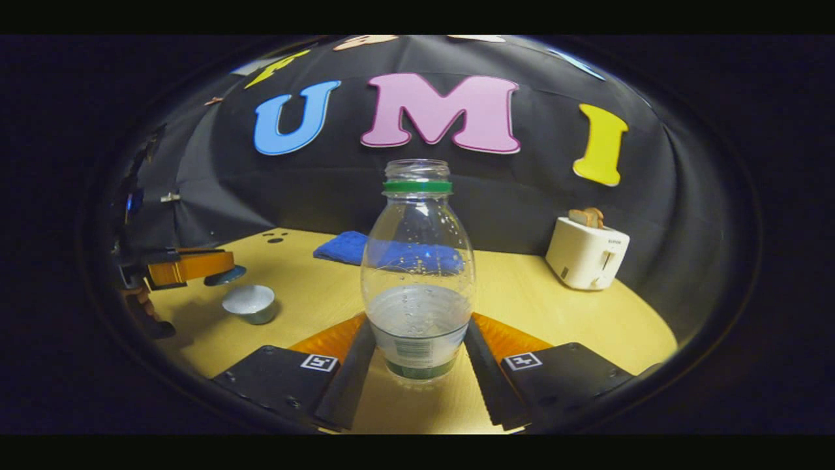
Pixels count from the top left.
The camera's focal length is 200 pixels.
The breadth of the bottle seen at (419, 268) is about 6.2 centimetres.
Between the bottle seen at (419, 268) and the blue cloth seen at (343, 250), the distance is 38.4 centimetres.
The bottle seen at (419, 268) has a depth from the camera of 9.4 centimetres.
